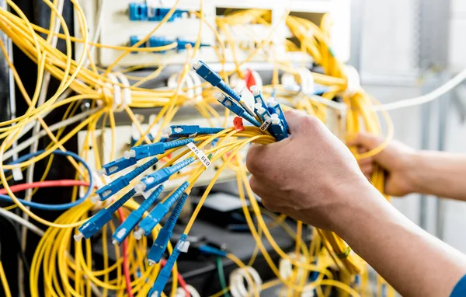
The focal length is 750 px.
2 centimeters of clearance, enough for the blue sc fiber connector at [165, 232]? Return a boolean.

True

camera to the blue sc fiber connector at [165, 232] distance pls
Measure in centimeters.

48.8

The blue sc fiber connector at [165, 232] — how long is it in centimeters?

5.2

